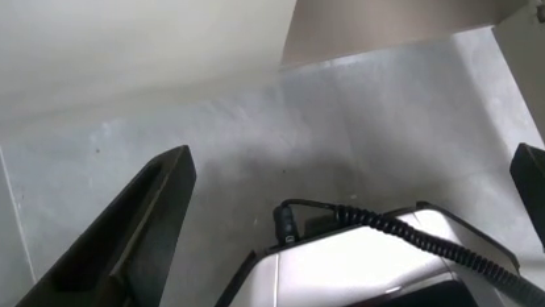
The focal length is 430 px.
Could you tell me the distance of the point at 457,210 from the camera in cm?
76.7

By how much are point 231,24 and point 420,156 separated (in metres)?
0.532

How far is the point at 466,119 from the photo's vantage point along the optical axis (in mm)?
793

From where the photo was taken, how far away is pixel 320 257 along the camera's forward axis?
0.497m

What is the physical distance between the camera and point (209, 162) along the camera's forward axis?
29.55 inches

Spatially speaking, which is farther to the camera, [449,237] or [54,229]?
[54,229]

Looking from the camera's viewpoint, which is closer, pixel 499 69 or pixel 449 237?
pixel 449 237

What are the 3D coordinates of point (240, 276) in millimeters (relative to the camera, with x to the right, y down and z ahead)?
(-37, 146, 511)

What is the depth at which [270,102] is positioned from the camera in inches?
30.30

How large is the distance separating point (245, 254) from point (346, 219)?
281 millimetres

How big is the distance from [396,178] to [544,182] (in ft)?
2.036

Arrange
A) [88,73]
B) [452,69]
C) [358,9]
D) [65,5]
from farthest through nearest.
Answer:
[452,69] > [358,9] > [88,73] > [65,5]

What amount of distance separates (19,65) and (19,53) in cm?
2.9

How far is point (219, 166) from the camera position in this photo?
2.463 ft

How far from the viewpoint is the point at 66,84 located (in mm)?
431

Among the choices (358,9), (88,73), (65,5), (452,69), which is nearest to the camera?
(65,5)

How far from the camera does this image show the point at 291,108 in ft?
2.530

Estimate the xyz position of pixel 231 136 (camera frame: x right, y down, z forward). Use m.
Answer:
(-0.069, -0.029, 0.757)

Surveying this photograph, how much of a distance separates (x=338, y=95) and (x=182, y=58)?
418 millimetres

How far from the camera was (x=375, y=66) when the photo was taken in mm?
792

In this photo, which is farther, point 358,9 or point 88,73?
point 358,9

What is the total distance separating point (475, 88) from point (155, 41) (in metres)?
0.661

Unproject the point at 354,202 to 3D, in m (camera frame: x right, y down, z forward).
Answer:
(0.149, 0.088, 0.760)
